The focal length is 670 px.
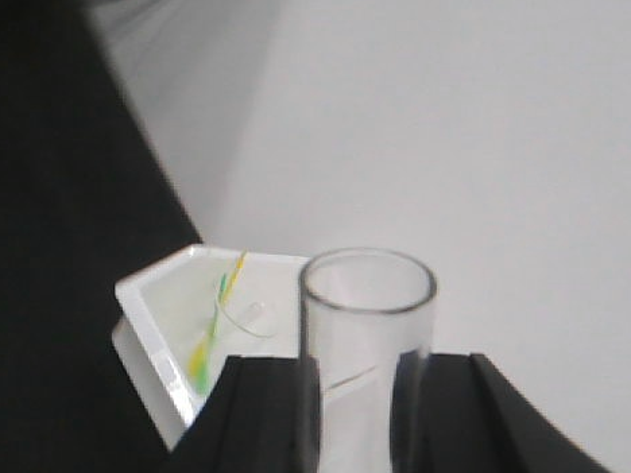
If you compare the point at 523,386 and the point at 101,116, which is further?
the point at 101,116

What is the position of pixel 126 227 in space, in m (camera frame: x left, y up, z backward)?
(0.234, 0.012, -0.844)

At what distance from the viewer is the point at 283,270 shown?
0.769 meters

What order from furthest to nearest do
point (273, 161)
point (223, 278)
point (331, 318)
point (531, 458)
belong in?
point (273, 161) → point (223, 278) → point (331, 318) → point (531, 458)

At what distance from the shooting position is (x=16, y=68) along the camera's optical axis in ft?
2.910

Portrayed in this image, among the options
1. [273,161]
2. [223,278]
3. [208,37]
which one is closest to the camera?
[223,278]

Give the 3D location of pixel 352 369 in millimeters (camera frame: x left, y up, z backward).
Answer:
(-6, -23, -114)

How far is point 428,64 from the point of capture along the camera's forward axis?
2.402 ft

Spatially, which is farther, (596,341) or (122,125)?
(122,125)

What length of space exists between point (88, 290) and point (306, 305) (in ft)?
2.091

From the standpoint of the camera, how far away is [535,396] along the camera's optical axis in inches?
24.69

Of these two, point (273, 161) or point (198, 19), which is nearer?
point (273, 161)

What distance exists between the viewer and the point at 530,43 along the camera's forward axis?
0.678m

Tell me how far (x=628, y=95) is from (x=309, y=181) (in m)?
0.353

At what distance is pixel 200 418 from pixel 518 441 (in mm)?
46

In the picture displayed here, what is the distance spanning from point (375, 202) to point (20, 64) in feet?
1.662

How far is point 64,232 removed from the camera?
748 millimetres

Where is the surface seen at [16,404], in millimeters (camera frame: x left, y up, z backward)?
(238, -135, -555)

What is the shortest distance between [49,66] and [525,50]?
0.637m

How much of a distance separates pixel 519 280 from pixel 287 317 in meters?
0.258

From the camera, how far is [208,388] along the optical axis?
567 mm

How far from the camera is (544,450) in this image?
8.4 cm

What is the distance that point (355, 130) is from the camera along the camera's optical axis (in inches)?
30.07
